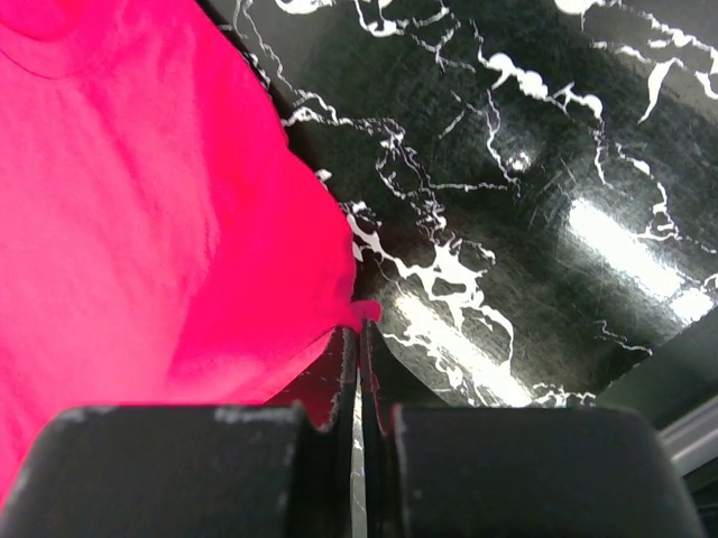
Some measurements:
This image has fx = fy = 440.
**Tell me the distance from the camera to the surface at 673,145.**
17.6 centimetres

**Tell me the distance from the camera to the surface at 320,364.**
10.4 centimetres

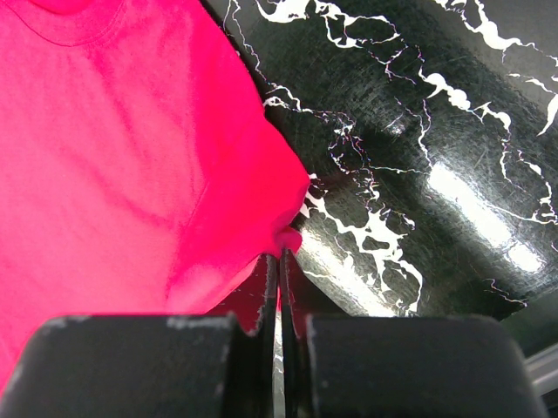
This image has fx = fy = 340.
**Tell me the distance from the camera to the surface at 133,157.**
27.6 centimetres

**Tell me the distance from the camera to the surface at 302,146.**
23.1 centimetres

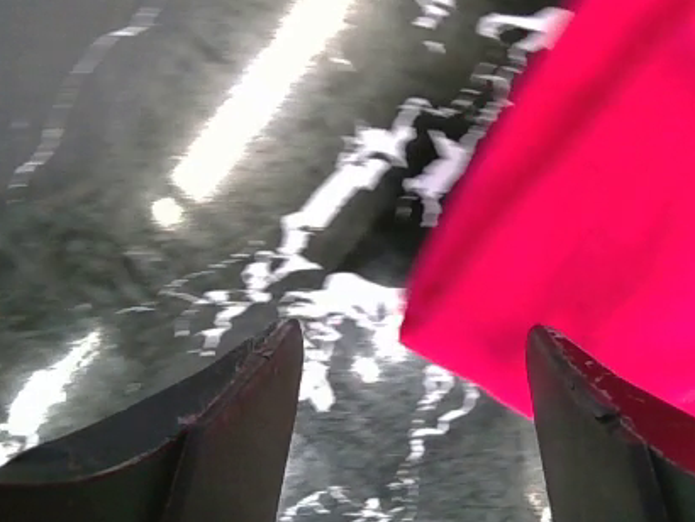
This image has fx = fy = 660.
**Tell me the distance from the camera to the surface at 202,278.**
17.6 centimetres

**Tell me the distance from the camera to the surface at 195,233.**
17.2 centimetres

